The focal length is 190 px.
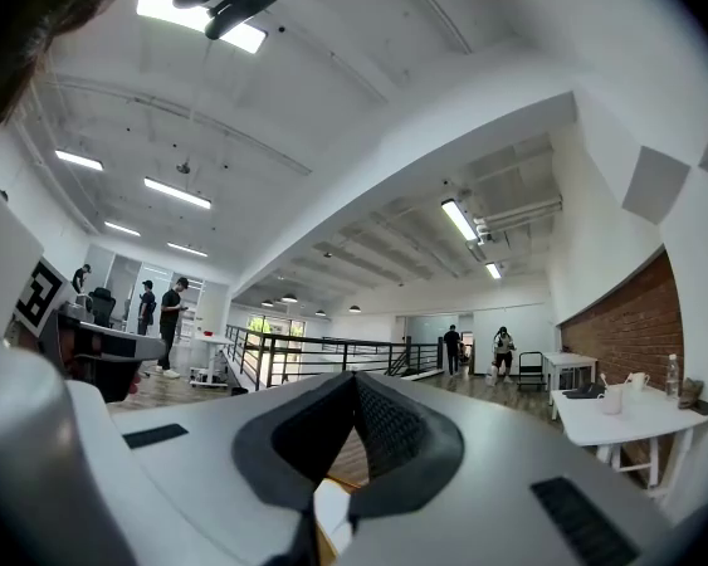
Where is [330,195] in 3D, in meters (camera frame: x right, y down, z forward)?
(-0.247, -0.898, 1.833)

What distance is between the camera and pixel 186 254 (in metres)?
4.84

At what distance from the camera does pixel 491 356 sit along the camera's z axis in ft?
15.23

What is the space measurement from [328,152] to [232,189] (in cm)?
233.2

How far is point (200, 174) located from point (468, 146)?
168.41 inches

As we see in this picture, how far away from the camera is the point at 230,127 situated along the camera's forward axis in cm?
181.7

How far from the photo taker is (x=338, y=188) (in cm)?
172.1

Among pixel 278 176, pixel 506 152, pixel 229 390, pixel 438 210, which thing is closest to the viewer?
pixel 506 152

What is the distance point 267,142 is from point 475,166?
2903mm

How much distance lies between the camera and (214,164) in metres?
2.56

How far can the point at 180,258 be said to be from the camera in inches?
185.59

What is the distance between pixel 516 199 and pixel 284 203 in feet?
13.33

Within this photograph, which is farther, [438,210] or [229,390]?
[438,210]

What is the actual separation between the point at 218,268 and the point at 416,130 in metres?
6.56

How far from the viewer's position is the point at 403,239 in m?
4.17

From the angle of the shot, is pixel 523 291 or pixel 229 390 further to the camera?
pixel 523 291

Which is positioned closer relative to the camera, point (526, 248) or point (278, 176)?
point (278, 176)

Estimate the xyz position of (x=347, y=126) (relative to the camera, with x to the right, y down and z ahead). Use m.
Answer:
(-0.081, -1.910, 1.916)

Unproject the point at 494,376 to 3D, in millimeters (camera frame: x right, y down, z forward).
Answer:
(3445, 2313, 3735)

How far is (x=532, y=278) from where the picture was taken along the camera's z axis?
4.23 meters

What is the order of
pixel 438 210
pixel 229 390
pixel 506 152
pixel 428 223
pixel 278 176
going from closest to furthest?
pixel 506 152
pixel 229 390
pixel 278 176
pixel 438 210
pixel 428 223

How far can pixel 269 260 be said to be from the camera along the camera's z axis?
9.817 ft

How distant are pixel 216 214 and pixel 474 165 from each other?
548.1 centimetres
